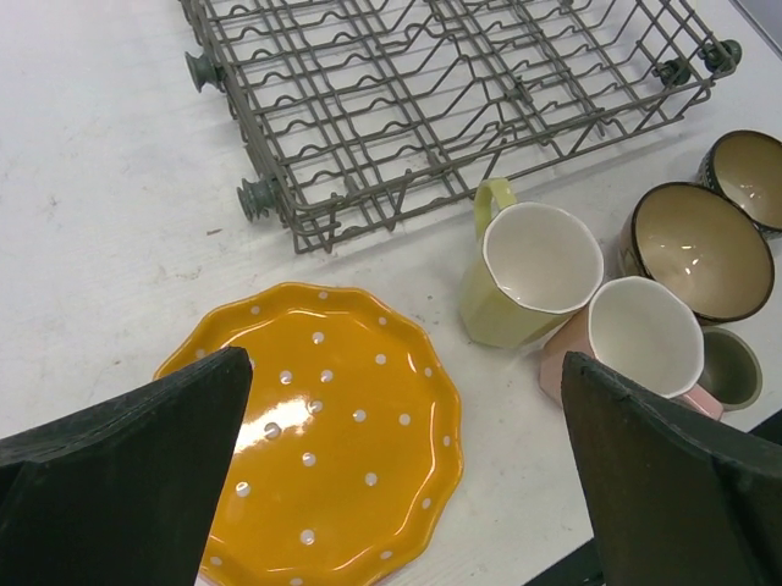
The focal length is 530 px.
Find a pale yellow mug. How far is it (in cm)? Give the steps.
Pixel: (534, 274)
Edges: (473, 258), (602, 279)
Apparent size = sqrt((602 - 473)**2 + (279 - 258)**2) = 131 px
Physical size ~ 8.6 cm
Distance from the camera = focal length * physical size / apparent size = 530 * 8.6 / 131 = 34.8 cm
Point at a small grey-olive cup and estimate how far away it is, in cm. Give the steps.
Pixel: (732, 375)
Edges: (728, 409), (734, 334)
Apparent size = sqrt((734 - 728)**2 + (409 - 334)**2) = 75 px
Physical size ~ 6.0 cm
Distance from the camera = focal length * physical size / apparent size = 530 * 6.0 / 75 = 42.4 cm
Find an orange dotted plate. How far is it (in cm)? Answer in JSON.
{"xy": [343, 475], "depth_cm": 33.3}
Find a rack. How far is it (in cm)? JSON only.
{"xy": [401, 98], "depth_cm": 52.0}
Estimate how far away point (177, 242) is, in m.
0.422
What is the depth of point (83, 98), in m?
0.455
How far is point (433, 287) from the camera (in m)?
0.448
